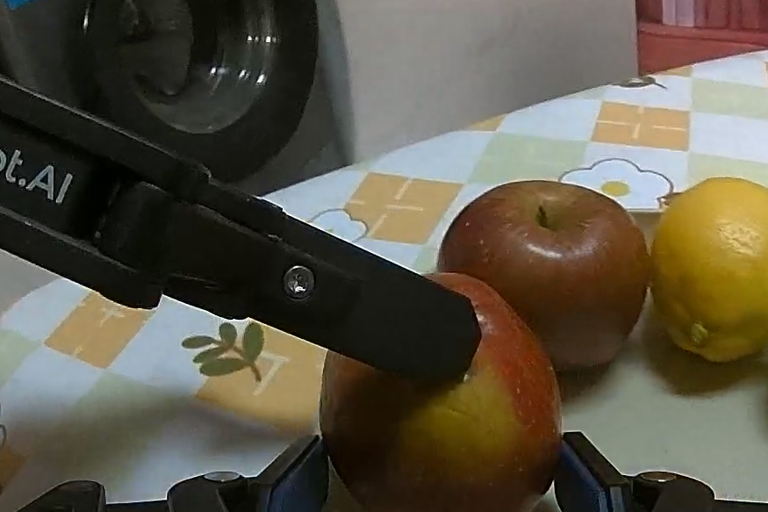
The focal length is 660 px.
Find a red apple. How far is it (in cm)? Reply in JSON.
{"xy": [459, 460], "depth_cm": 11.8}
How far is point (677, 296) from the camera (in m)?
0.191
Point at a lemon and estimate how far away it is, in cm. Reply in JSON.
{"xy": [727, 250], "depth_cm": 18.4}
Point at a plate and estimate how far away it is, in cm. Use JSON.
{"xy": [663, 408], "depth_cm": 19.8}
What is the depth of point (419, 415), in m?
0.118
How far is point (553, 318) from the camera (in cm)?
18.3
